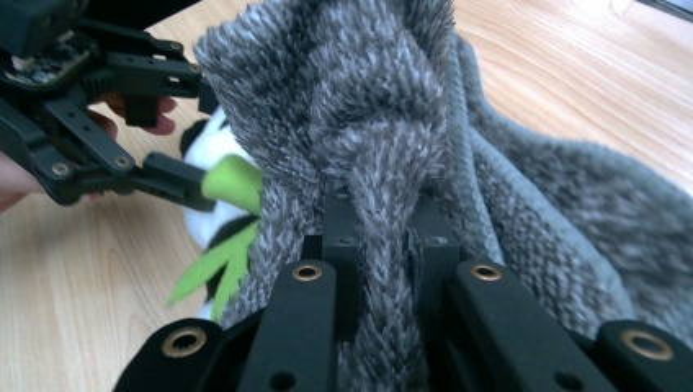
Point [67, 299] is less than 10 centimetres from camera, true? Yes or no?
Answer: no
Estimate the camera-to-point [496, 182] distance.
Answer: Estimated at 12.8 centimetres.
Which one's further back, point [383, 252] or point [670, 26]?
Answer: Point [670, 26], by depth.
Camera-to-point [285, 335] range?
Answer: 5.5 centimetres or so.
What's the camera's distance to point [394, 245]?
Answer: 8.1 centimetres from the camera.
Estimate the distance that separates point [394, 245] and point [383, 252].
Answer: About 0.3 centimetres apart.
